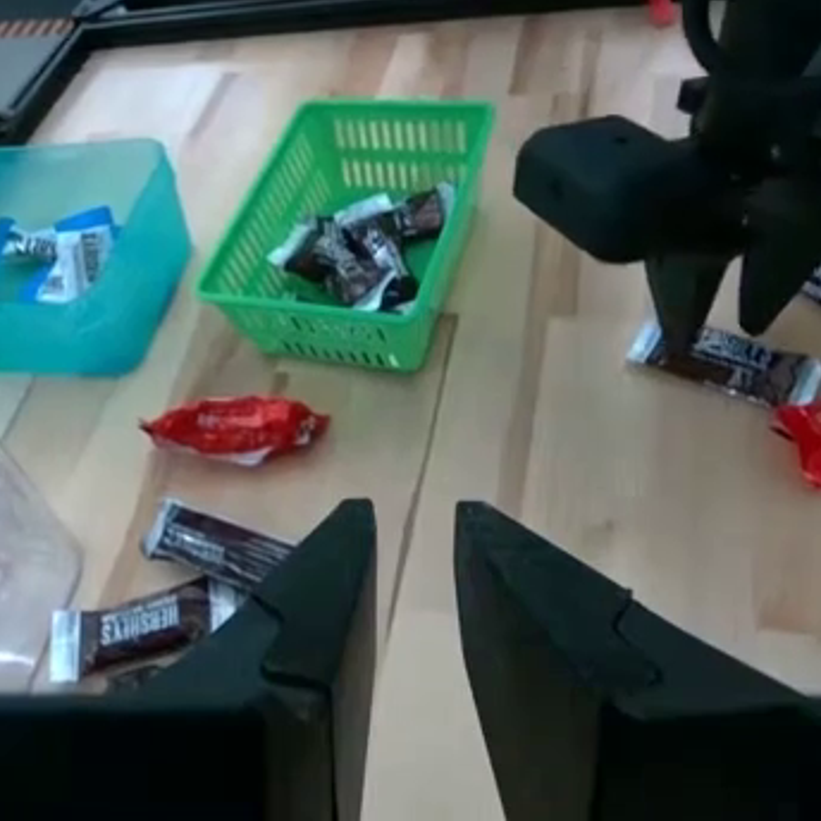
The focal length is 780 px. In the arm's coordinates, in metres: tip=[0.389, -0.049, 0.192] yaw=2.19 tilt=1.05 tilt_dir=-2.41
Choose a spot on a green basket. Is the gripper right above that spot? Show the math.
Green basket: pixel (352, 235)
Going straight down, the gripper lands at: (485, 820)
Error right in the image ~ -0.038 m
Error up in the image ~ 0.272 m
Image right, in the arm's axes = (cos(yaw), sin(yaw)) = (cos(2.19), sin(2.19)) = (-0.580, 0.814)
Image up, in the arm's axes = (-sin(yaw), cos(yaw)) = (-0.814, -0.580)
Move = error right * image right + error up * image up = -0.038 * (-0.580, 0.814) + 0.272 * (-0.814, -0.580) = (-0.199, -0.189) m
New position = tip + move = (0.389, -0.049) + (-0.199, -0.189) = (0.190, -0.238) m
Length of the move = sqrt((-0.199)**2 + (-0.189)**2) = 0.274 m
Lined up (within 0.02 m)? 0.274 >= 0.02, so no
